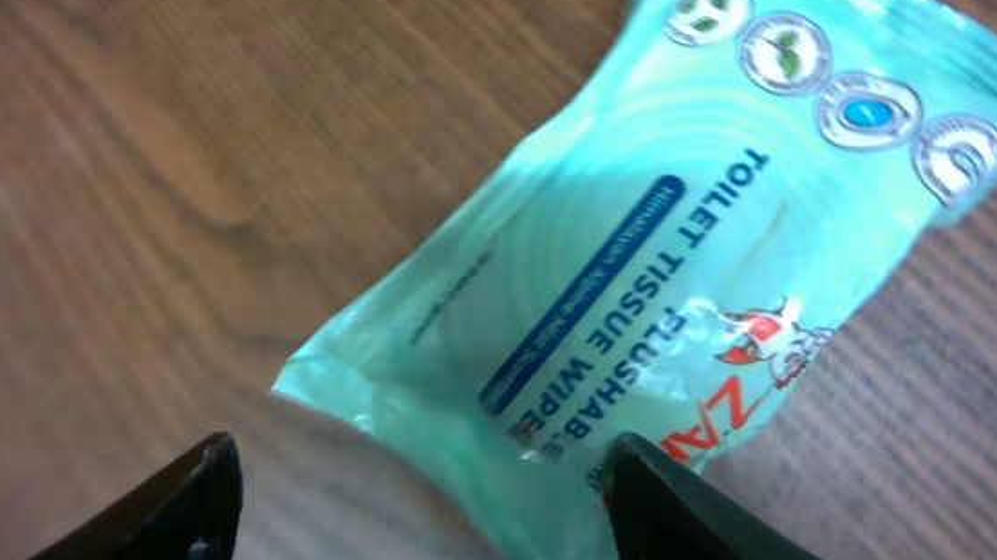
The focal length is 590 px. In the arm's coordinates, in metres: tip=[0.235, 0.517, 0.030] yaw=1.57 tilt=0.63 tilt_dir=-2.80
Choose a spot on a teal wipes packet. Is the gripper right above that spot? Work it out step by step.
Teal wipes packet: pixel (629, 293)
Spot straight below the gripper: (464, 435)
Gap right in the image ≈ 0.034 m
Gap up in the image ≈ 0.027 m
Image right, in the arm's axes = (cos(yaw), sin(yaw)) = (cos(1.57), sin(1.57)) = (0.001, 1.000)
Image up, in the arm's axes = (-sin(yaw), cos(yaw)) = (-1.000, 0.001)
Move = gap right * image right + gap up * image up = 0.034 * (0.001, 1.000) + 0.027 * (-1.000, 0.001) = (-0.027, 0.034) m
Goal = tip + move = (0.235, 0.517) + (-0.027, 0.034) = (0.208, 0.551) m
Length of the move = sqrt((-0.027)^2 + 0.034^2) = 0.043 m
Lined up (within 0.02 m)? 0.043 >= 0.02, so no
